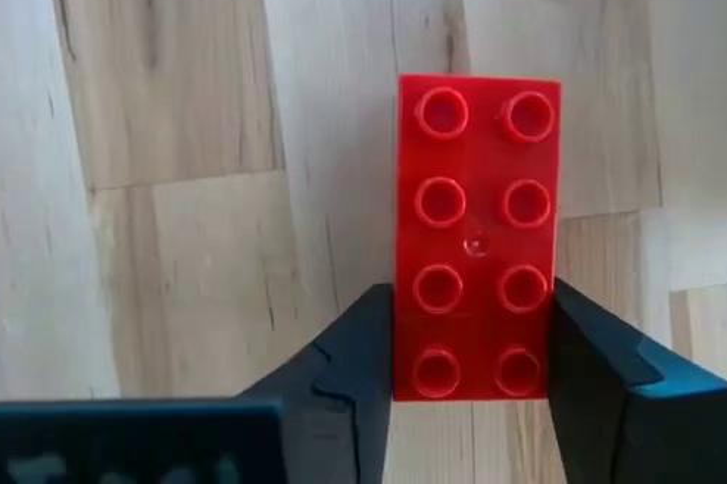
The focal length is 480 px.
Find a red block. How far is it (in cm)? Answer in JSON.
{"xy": [477, 122], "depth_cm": 8.8}
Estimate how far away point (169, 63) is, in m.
0.10
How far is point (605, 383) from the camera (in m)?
0.07
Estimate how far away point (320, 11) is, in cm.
10.0
